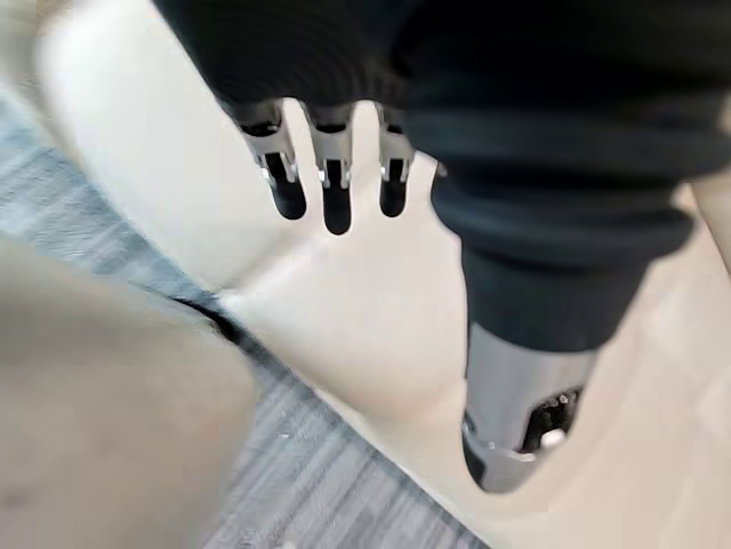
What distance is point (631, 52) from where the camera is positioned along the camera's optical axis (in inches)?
1.60

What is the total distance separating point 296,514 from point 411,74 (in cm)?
71.7

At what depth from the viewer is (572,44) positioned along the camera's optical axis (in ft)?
0.14

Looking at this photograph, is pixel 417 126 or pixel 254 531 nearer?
pixel 417 126

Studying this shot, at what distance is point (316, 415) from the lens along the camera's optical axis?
2.081 feet

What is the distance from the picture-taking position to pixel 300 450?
61.6 cm

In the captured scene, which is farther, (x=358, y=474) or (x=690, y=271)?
(x=358, y=474)

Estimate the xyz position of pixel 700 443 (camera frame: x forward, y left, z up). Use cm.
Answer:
(47.5, -44.8, -22.2)

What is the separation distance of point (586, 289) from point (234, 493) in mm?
666

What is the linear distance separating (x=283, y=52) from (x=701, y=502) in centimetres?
70.0

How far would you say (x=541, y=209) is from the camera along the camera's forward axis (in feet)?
0.17

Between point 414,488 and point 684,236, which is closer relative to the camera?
point 684,236

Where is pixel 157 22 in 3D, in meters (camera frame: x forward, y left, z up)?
(0.189, 0.120, 0.142)

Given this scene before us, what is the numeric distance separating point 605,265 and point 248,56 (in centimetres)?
7.0

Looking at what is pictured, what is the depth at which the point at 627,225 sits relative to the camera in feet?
0.17

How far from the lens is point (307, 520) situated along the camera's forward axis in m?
0.61

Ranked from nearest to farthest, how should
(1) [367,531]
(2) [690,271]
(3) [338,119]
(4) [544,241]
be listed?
(4) [544,241] < (3) [338,119] < (2) [690,271] < (1) [367,531]

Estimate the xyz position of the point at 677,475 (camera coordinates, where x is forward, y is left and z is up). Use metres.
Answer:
(0.433, -0.379, -0.242)

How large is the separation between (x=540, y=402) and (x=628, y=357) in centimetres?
40.8

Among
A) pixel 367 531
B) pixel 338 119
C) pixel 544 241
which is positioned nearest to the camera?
pixel 544 241

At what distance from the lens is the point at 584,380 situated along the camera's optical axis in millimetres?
74

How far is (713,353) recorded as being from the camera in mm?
518

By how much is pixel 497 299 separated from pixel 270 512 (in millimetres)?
680
